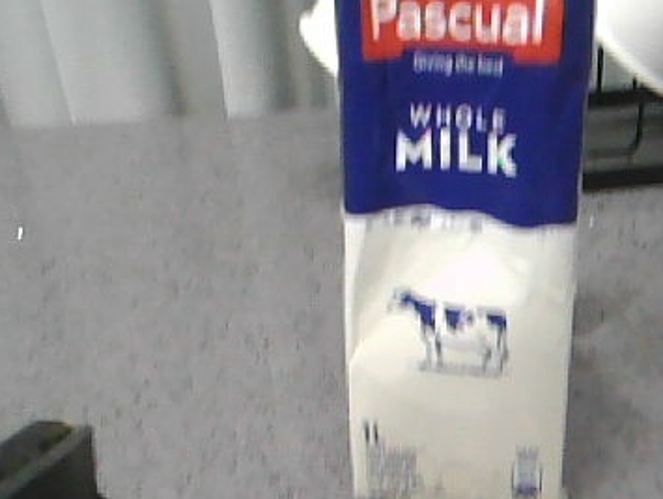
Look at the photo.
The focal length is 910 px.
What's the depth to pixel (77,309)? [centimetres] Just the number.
47.5
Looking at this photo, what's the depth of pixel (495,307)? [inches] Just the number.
10.7
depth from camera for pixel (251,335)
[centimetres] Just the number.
43.5
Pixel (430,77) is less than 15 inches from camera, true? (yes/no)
yes
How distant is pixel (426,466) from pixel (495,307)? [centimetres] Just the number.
6.6
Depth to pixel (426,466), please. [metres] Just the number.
0.305
